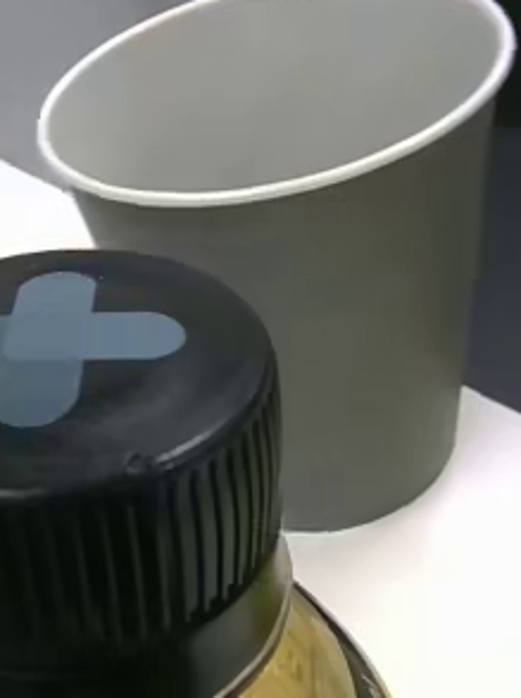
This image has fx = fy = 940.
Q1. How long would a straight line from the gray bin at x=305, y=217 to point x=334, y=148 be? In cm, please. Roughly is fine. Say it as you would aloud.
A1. twenty centimetres

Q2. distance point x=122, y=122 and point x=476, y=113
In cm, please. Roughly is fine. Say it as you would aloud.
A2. nineteen centimetres

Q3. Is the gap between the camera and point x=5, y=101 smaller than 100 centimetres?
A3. nope

